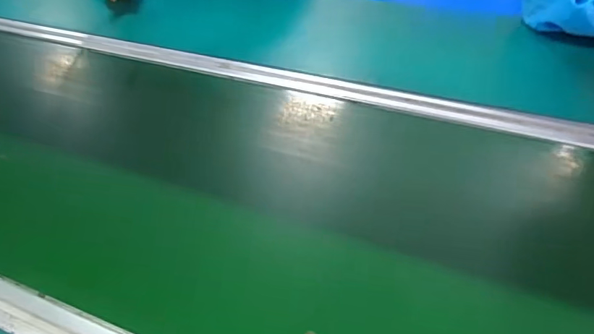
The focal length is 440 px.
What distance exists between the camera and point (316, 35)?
3.862ft

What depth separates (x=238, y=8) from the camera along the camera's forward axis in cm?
107.1

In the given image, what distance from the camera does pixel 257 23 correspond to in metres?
1.109

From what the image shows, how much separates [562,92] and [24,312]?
0.850m

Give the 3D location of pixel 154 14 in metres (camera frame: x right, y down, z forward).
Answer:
(-0.305, -0.322, 0.918)

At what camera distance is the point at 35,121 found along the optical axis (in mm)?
1065

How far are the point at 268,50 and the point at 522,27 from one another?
0.560 m

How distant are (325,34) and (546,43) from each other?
52.6 cm

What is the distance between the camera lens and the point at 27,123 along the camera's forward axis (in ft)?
3.444

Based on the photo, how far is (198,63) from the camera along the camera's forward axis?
681 millimetres

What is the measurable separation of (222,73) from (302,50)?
20.83 inches

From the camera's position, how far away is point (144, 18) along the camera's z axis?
0.900m

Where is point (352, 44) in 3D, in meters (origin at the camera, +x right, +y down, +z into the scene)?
(0.134, -0.314, 1.184)

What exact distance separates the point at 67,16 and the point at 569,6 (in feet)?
3.650

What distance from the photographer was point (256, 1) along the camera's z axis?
109.5cm

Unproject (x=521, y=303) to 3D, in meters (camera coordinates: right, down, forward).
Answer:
(0.370, 0.232, 0.793)

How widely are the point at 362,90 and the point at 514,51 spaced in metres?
0.333

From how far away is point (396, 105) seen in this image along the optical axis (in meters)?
0.653
